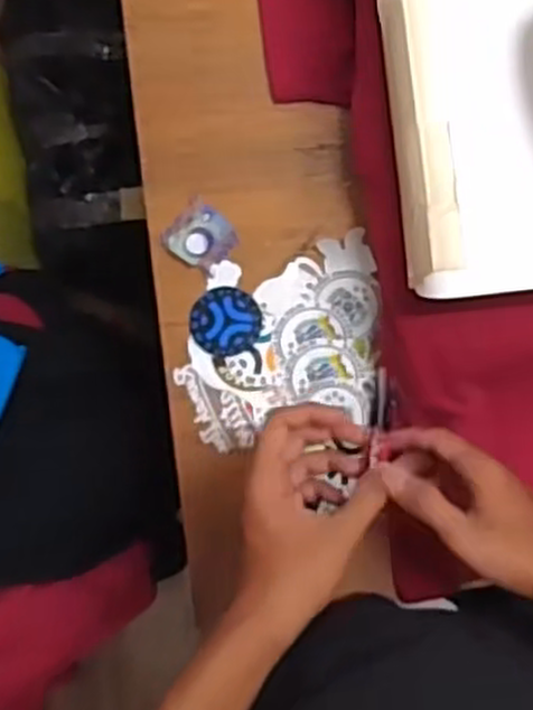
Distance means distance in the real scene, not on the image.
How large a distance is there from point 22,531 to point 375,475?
0.473 metres

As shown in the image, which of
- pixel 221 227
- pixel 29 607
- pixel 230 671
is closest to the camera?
pixel 230 671

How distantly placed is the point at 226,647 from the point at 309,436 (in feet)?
0.479

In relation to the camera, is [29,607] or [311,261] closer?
[311,261]

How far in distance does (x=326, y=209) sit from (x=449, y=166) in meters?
0.172

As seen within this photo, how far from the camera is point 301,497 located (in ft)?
1.967

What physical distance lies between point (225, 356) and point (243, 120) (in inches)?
7.75

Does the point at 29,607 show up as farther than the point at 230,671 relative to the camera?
Yes

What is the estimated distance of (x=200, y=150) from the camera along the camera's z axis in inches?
28.58

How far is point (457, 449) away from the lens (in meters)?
0.567

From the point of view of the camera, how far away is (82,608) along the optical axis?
0.935 meters

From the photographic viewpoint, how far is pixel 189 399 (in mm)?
715

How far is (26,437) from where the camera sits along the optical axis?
89.3cm

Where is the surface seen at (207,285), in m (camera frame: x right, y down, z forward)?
(-0.044, -0.058, 0.712)

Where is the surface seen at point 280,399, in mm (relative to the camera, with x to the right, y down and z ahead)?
(14, 35, 708)

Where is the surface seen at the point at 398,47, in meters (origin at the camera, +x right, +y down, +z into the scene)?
(0.088, -0.205, 0.560)

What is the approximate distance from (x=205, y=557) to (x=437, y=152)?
0.369m

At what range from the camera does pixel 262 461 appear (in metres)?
0.547

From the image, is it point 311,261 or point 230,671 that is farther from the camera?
point 311,261

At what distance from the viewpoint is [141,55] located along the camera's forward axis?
727 millimetres

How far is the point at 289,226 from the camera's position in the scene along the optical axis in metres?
0.716

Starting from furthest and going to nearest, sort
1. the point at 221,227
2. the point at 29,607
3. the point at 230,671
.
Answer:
the point at 29,607, the point at 221,227, the point at 230,671
